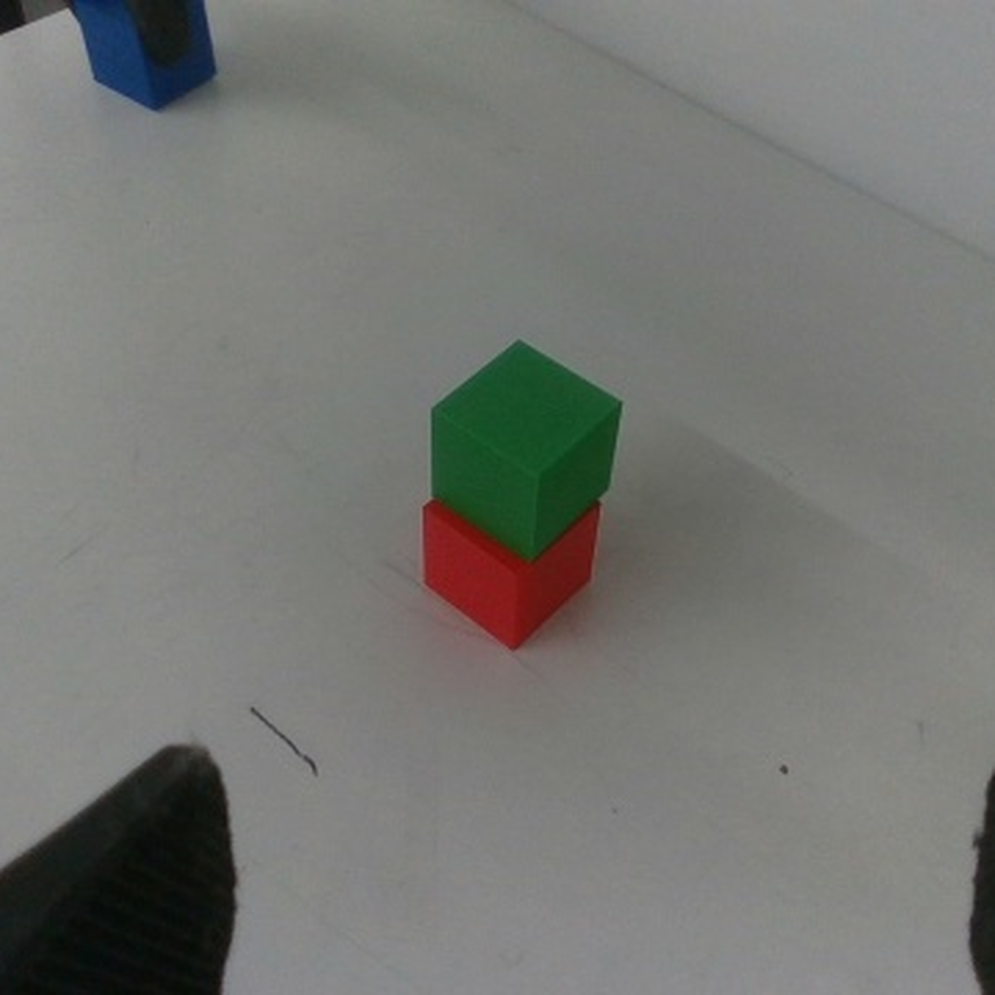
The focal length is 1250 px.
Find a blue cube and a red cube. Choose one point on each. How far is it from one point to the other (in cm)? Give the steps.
Blue cube: at (134, 42), depth ≈ 68.8 cm
Red cube: at (507, 590), depth ≈ 47.2 cm
Difference across the image ≈ 35.3 cm
Depth difference = 68.8 − 47.2 = 21.6 cm
Distance = √(difference across the image² + depth difference²) = √(35.3² + 21.6²) = 41.4 cm
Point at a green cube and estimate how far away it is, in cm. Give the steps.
Pixel: (526, 424)
Edge pixels: (472, 521), (572, 371)
Apparent span = √((572 − 472)² + (521 − 371)²) = 180 px
Real span ≈ 6.7 cm
Distance from the camera = focal length × real span / apparent span = 1250 × 6.7 / 180 = 46.5 cm
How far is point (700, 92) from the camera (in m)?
0.770
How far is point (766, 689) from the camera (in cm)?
49.4
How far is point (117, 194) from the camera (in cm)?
66.6
